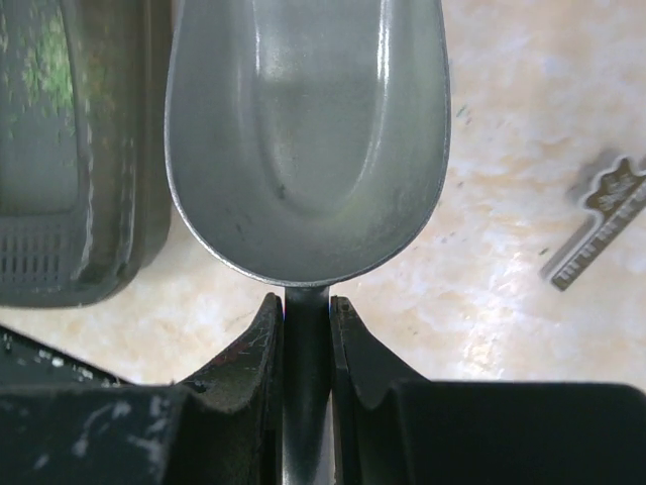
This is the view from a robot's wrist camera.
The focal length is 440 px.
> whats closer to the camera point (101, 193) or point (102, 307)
Point (101, 193)
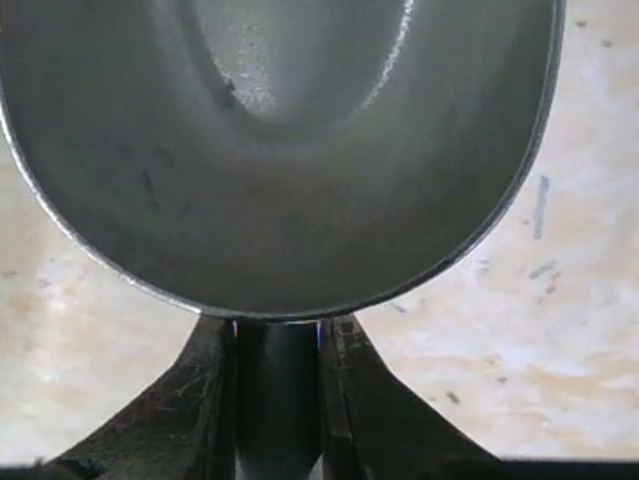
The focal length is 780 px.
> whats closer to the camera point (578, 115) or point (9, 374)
Point (578, 115)
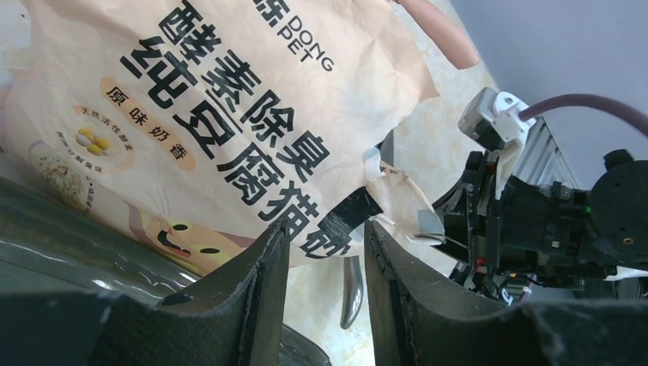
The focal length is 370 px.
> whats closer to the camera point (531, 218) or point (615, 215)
Point (615, 215)
